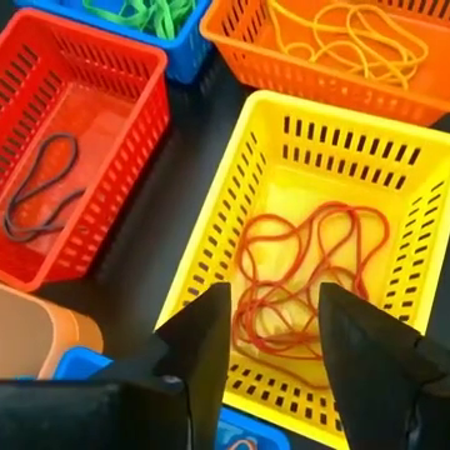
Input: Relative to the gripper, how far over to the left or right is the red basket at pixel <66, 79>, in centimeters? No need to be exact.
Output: I'd say 14 cm left.
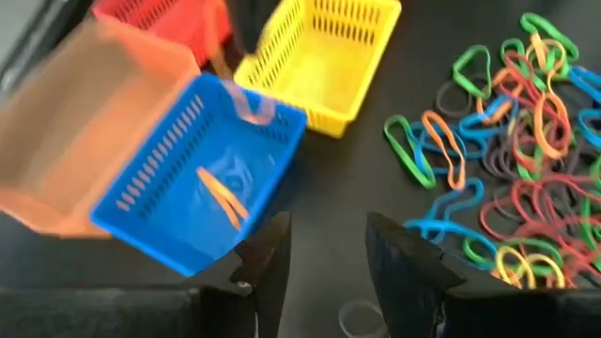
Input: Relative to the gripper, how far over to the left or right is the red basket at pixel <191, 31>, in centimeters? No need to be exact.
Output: I'd say 12 cm left.
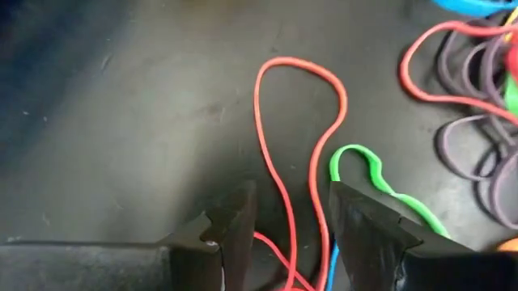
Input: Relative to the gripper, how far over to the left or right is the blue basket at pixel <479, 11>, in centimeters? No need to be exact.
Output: I'd say 10 cm right.
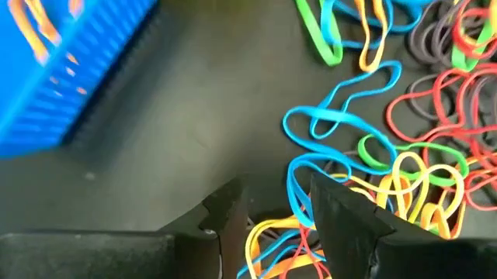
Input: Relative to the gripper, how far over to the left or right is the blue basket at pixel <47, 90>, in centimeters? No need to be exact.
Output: I'd say 11 cm left.
